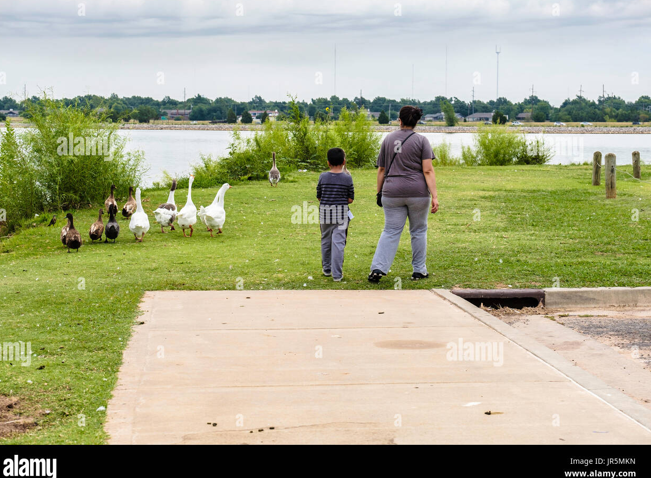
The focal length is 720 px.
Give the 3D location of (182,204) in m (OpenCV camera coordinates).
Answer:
(-3.82, -0.92, 19.13)

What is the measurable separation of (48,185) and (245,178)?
958cm

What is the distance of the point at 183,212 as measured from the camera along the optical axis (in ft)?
45.0

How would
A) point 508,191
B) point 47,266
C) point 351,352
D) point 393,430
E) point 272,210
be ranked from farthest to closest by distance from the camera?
point 508,191
point 272,210
point 47,266
point 351,352
point 393,430

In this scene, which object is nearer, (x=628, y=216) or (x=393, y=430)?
(x=393, y=430)

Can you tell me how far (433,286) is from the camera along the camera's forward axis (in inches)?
362

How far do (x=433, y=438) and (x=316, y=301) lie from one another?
403 cm

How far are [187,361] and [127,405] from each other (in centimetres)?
109

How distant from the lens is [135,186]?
67.7 ft

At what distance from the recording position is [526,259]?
1086 cm

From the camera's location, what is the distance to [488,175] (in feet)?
94.1

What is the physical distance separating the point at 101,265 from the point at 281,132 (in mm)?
23318

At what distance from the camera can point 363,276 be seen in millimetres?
9871

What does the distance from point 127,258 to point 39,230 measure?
4766 mm

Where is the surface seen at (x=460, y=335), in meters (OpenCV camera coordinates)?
(1.28, 0.91, 6.78)

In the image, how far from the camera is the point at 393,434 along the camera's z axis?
14.4ft

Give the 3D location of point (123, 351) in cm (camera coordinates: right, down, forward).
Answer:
(-174, 97, 618)

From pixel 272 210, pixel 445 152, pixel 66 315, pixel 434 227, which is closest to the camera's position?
pixel 66 315

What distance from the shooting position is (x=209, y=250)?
12.2m

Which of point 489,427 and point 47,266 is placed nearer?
point 489,427

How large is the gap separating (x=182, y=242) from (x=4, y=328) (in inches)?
254

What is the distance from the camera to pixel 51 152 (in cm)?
1871

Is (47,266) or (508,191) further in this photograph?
(508,191)
